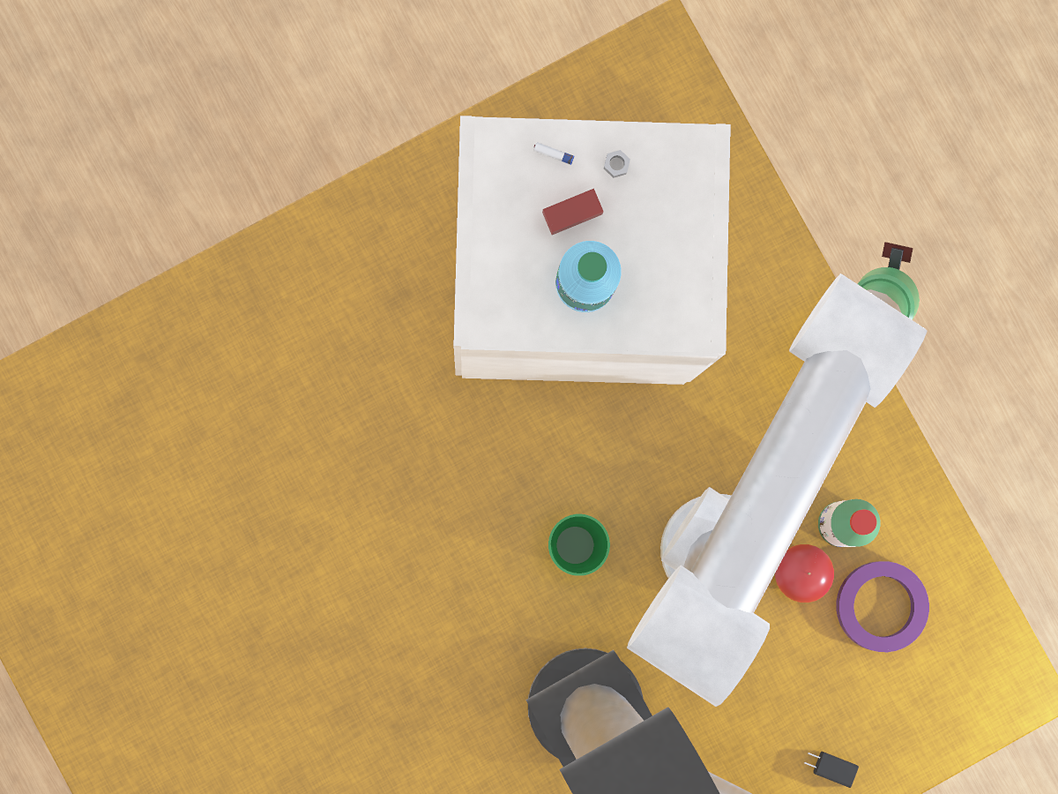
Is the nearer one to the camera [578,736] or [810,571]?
[578,736]

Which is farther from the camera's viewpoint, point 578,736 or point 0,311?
point 0,311

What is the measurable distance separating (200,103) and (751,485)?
1.489 meters

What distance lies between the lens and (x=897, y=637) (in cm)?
286.2

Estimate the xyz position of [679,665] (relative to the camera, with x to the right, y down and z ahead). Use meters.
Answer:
(0.160, 0.286, 2.451)

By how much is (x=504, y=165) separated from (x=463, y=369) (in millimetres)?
335

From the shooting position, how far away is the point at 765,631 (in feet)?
8.075

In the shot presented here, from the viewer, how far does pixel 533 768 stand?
2.862 m

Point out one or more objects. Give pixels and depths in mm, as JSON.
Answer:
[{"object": "bottle", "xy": [588, 276], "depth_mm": 2358}]

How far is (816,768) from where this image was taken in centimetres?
285.3

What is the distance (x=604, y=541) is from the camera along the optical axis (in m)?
2.800

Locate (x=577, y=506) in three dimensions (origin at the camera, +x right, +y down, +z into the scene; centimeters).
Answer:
(6.0, 13.8, 288.6)

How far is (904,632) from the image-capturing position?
9.391 ft

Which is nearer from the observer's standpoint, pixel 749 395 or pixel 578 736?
pixel 578 736

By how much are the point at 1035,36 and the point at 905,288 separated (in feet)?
3.751

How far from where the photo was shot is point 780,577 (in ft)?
9.308

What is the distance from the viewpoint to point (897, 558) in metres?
2.893

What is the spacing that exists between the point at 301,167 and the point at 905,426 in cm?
119.5
